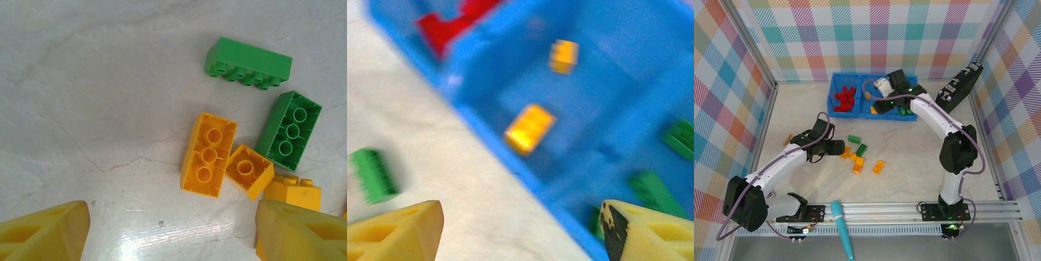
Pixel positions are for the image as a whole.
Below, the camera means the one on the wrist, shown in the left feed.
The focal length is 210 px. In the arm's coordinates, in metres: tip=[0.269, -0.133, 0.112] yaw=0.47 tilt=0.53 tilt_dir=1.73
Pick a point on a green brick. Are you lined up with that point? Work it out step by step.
Green brick: at (288, 130)
Where the gripper would land: (152, 177)
Gap right in the picture ≈ 0.121 m
Gap up in the picture ≈ 0.039 m
Picture right, in the arm's axes = (cos(yaw), sin(yaw)) = (cos(0.47), sin(0.47)) = (0.892, 0.453)
Picture up, in the arm's axes = (-sin(yaw), cos(yaw)) = (-0.453, 0.892)
Move = gap right × picture right + gap up × picture up = 0.121 × (0.892, 0.453) + 0.039 × (-0.453, 0.892) = (0.090, 0.090) m
Target = tip + move = (0.269, -0.133) + (0.090, 0.090) = (0.359, -0.043) m
Length of the move = √(0.090² + 0.090²) = 0.127 m
Lined up (within 0.02 m)? 0.127 ≥ 0.02, so no
